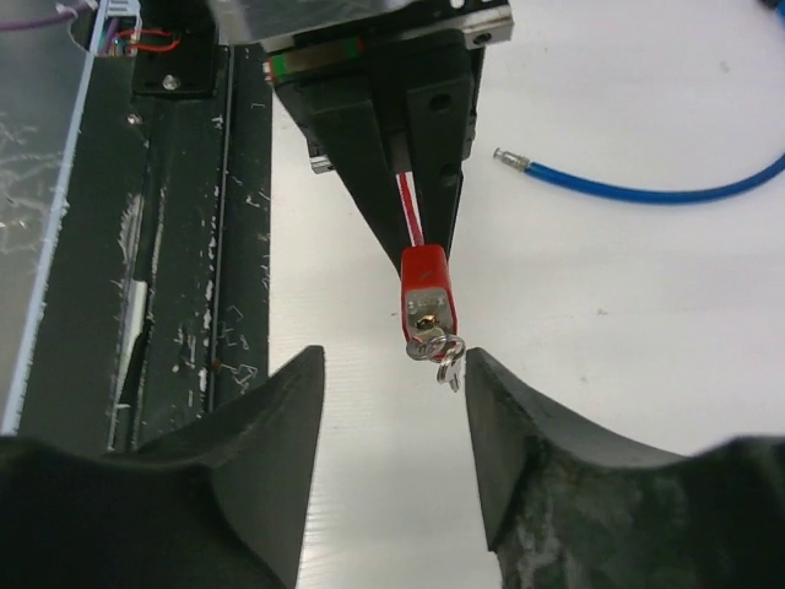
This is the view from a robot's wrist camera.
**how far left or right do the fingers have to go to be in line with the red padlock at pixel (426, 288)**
right: 1.1 cm

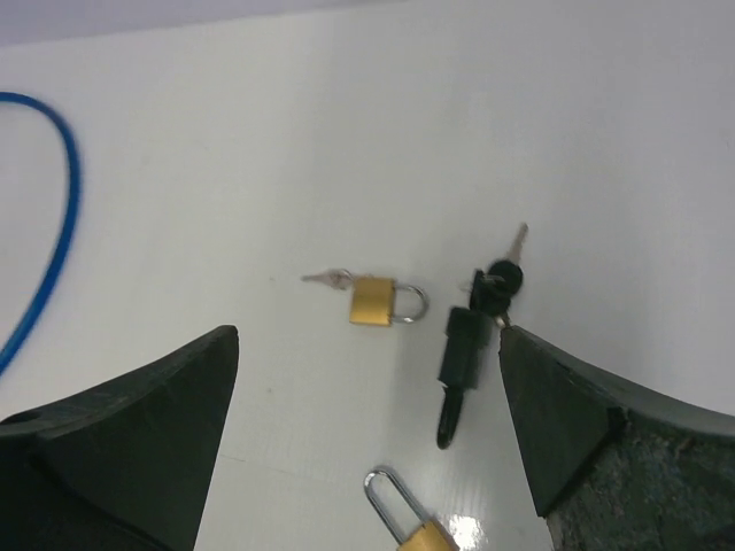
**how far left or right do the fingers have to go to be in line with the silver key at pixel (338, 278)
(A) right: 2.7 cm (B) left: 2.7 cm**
(B)

